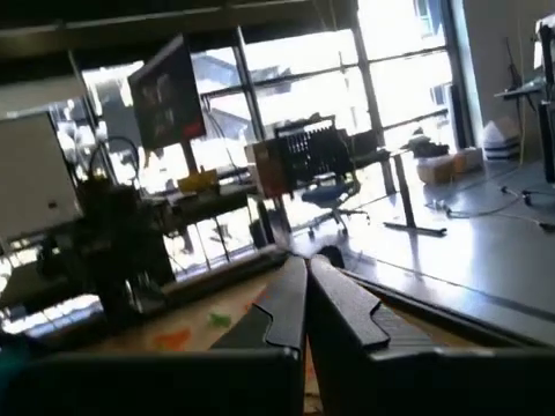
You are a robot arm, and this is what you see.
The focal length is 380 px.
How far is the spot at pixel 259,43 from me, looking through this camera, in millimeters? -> Maybe 3965 mm.
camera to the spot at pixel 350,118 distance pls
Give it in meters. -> Close to 4.445 m.
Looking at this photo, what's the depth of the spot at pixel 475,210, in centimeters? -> Somewhere near 342.8 cm.
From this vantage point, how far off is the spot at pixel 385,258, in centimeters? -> About 293.2 cm from the camera.
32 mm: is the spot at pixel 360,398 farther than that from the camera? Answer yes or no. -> yes
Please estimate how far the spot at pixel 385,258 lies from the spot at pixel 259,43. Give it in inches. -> It comes to 101.9 in.
